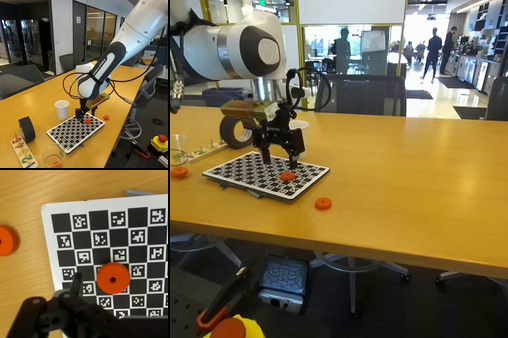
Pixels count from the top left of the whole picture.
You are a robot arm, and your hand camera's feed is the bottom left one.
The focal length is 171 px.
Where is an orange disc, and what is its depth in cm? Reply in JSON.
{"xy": [113, 274], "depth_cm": 18.8}
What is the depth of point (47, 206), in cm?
17.9
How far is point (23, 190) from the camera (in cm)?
19.8
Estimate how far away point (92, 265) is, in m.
0.20
